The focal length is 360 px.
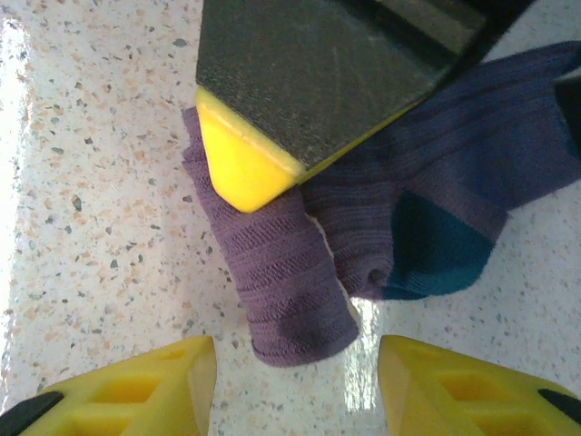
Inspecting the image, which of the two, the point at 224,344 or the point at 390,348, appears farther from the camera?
the point at 224,344

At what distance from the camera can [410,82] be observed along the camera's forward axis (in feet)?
0.225

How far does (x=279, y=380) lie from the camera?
14.5cm

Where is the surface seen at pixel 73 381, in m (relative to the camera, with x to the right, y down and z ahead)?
(-0.042, 0.031, 0.068)

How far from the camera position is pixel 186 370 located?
2.83 inches

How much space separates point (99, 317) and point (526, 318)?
0.685 feet

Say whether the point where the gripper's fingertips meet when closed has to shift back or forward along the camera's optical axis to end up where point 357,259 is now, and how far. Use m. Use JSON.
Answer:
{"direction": "forward", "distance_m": 0.044}

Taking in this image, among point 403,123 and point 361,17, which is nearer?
point 361,17

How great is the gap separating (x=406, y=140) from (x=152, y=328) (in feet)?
0.443

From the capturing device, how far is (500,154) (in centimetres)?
18.8

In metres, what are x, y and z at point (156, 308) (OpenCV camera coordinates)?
(-0.050, 0.032, 0.131)

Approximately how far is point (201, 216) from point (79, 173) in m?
0.045

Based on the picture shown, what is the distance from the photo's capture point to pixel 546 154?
0.197 m

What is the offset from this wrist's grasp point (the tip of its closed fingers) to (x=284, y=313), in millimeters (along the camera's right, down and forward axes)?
(-4, -7, 14)

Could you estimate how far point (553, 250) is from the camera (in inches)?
7.98

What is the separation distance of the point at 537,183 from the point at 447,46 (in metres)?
0.166

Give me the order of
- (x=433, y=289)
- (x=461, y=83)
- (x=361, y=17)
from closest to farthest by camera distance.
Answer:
(x=361, y=17) < (x=433, y=289) < (x=461, y=83)

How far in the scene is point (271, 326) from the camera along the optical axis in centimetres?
10.7

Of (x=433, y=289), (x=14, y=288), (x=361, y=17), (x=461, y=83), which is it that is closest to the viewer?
(x=361, y=17)

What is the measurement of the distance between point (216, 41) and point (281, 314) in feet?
0.246

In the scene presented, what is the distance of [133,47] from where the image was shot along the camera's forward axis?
0.133 metres

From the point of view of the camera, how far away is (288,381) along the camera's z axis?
147 millimetres

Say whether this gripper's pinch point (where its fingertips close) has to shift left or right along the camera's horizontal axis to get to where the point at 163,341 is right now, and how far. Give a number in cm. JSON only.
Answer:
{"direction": "left", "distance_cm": 4.9}

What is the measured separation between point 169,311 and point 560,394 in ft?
0.384

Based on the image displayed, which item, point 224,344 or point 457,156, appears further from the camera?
point 457,156

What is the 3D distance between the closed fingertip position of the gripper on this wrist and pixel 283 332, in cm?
1.4

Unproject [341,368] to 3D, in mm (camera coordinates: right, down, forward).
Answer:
(22, 64, 155)
